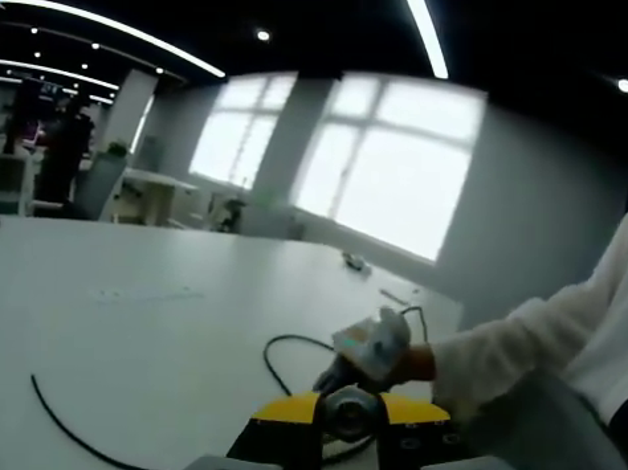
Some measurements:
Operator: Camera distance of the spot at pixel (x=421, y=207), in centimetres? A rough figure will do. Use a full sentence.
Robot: The estimated depth of the spot at pixel (x=421, y=207) from the camera is 238 cm.
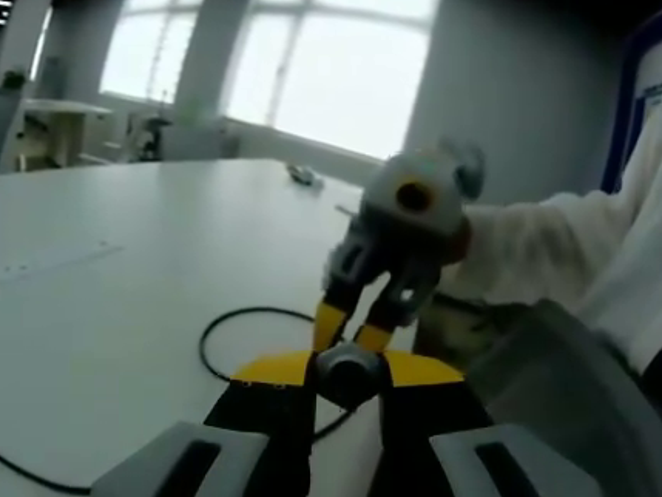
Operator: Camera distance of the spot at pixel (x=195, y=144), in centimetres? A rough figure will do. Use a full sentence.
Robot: The estimated depth of the spot at pixel (x=195, y=144) from the camera is 152 cm.
